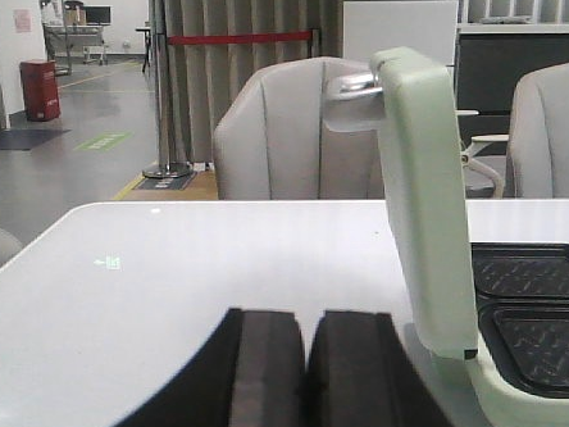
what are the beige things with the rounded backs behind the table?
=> They look like upholstered chairs.
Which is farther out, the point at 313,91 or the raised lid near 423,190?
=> the point at 313,91
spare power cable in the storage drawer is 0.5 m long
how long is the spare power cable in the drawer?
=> The spare power cable is 0.5 m long.
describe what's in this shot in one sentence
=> A pale green appliance with black plates stands open on a white table, with a dark gripper at the bottom edge and an indoor space behind.
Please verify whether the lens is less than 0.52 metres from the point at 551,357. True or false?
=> true
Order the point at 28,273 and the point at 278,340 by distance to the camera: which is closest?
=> the point at 278,340
